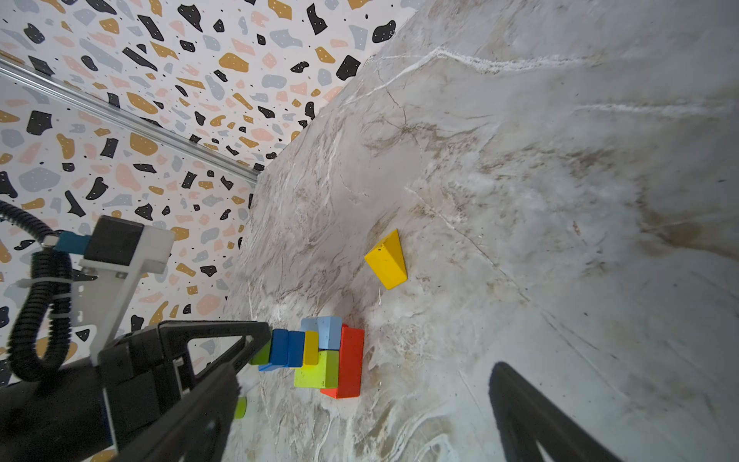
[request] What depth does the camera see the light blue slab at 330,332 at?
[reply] roughly 0.254 m
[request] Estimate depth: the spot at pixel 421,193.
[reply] roughly 0.276 m
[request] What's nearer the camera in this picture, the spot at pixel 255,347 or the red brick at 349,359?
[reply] the spot at pixel 255,347
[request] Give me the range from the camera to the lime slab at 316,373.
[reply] roughly 0.250 m
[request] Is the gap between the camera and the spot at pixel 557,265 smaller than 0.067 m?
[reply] nope
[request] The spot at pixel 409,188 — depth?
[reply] roughly 0.291 m
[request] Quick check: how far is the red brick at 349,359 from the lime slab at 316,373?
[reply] roughly 0.034 m
